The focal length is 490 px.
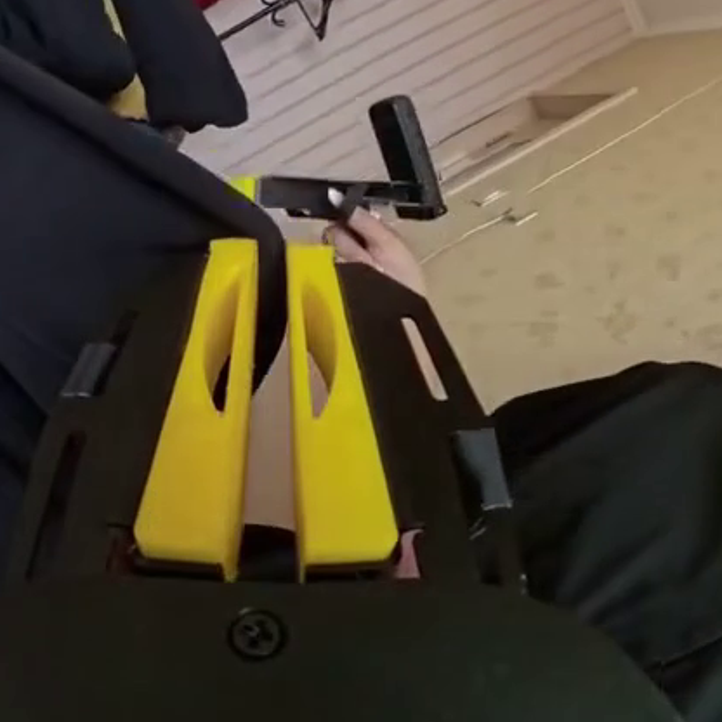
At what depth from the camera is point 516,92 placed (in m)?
2.782

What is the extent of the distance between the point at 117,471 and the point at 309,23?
3.012 m

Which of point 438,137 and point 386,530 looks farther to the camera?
point 438,137

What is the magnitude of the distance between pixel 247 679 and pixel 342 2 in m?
3.149

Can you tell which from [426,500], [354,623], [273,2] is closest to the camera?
[354,623]

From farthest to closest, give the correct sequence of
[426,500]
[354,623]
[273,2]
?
[273,2]
[426,500]
[354,623]

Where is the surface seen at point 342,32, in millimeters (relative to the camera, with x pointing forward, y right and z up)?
(2473, -55, 1934)

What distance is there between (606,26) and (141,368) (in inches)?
148.21

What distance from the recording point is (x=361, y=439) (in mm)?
81

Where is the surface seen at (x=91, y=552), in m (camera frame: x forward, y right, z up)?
(0.061, -0.036, -0.029)

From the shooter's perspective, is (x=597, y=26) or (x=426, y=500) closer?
(x=426, y=500)

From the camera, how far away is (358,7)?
2403mm

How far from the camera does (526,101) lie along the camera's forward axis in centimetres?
280.1

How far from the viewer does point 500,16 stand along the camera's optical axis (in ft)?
8.263

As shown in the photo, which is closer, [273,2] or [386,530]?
[386,530]

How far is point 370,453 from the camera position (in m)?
0.080

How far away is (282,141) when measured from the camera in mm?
2789

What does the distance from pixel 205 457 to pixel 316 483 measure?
18mm

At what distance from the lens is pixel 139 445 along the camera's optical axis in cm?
7.3

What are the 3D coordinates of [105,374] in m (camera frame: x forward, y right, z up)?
(0.083, -0.047, -0.004)

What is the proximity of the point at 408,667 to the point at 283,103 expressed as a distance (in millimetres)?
3090

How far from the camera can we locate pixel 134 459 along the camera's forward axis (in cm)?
7.2

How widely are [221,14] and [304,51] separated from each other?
55.8cm
